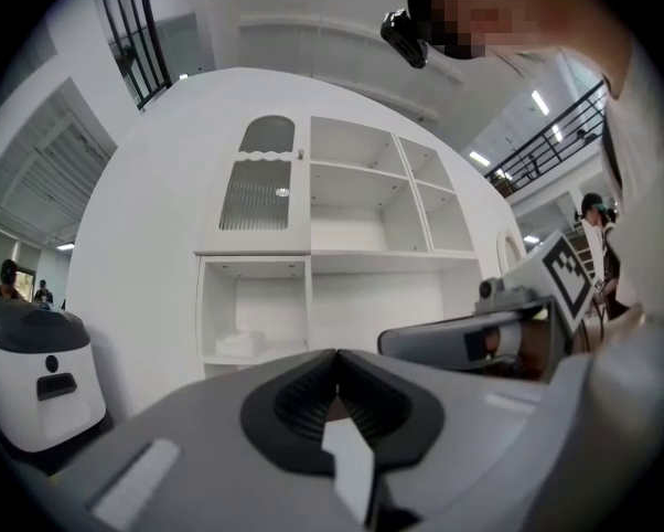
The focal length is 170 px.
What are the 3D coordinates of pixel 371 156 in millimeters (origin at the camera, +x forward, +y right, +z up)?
(787, 210, 590)

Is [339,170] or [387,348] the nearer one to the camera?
[387,348]

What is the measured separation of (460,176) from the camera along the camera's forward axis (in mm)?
1125

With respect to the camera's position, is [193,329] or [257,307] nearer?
[193,329]

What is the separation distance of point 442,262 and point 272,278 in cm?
67.4

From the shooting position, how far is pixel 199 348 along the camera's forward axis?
30.6 cm

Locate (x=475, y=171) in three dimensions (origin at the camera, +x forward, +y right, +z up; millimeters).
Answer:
(1276, 1502, 988)

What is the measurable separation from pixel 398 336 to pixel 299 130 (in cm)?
70.2

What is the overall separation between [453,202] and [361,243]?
49.5 centimetres

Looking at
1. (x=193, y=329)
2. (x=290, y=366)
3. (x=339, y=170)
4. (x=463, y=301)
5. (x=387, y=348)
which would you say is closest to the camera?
(x=290, y=366)

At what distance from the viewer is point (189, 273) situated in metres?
0.537

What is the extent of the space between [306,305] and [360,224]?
0.500 m

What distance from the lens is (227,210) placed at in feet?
1.285

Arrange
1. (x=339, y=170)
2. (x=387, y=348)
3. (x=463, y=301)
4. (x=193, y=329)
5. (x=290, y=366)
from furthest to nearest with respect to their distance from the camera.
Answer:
(x=463, y=301), (x=339, y=170), (x=193, y=329), (x=387, y=348), (x=290, y=366)

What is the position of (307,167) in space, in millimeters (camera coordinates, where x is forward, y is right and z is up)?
(470, -77, 307)

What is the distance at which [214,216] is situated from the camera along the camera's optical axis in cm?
37.5

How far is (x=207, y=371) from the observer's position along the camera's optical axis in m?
0.307

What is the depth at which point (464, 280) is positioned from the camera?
63.8cm

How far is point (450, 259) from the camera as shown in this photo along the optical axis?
56.7cm

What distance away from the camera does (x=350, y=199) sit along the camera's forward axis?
698 millimetres

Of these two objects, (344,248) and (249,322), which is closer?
(249,322)

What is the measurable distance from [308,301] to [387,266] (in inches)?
13.99

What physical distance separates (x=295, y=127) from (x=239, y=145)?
0.709 ft
